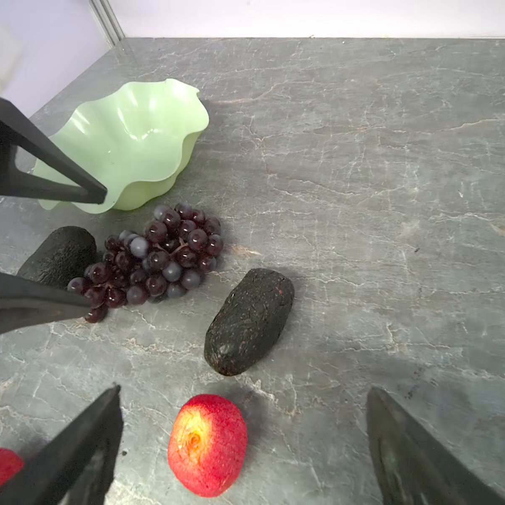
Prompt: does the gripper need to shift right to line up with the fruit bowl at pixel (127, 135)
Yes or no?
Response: No

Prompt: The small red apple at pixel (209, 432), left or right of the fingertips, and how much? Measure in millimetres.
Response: Left: 19 mm

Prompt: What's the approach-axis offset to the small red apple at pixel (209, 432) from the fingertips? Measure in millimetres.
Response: Around 44 mm

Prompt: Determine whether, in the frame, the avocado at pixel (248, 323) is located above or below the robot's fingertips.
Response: Above

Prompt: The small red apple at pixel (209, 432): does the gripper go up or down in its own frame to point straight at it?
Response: Down

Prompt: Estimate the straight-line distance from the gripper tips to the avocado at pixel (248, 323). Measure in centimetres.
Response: Around 11.0 cm

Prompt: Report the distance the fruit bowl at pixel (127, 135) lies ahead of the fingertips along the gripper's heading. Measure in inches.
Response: Around 15.2 in

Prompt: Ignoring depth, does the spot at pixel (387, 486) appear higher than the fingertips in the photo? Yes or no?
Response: No

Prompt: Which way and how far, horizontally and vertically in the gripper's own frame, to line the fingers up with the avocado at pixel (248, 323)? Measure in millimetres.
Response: Right: 7 mm and down: 53 mm

